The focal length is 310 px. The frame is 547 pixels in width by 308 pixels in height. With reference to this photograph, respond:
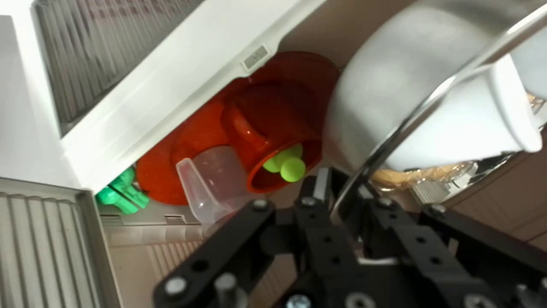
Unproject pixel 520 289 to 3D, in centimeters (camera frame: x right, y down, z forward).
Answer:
(7.4, 4.1, 9.5)

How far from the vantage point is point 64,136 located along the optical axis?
30.5 centimetres

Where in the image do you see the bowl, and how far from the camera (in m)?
[375,90], 0.126 m

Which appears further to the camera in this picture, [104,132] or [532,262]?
[104,132]

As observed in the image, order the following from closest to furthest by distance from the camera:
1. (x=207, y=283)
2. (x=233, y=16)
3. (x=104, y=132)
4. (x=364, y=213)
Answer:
(x=207, y=283) < (x=364, y=213) < (x=233, y=16) < (x=104, y=132)

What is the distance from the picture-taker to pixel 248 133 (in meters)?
0.281

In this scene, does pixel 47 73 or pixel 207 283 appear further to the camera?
pixel 47 73

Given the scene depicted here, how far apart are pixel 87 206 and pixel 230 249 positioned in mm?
231

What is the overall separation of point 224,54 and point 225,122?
0.078 metres

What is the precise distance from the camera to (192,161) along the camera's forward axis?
0.347 metres

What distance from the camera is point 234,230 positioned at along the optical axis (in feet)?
0.359

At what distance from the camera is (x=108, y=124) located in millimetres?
278

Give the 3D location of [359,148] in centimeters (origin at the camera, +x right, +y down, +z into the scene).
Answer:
(3.5, -0.3, 13.2)

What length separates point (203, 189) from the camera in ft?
1.093

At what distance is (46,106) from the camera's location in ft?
1.042

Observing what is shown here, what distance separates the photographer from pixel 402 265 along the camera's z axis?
9.2 cm

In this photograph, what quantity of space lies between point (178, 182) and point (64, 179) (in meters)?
0.109

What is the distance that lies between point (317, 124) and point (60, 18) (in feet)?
1.048
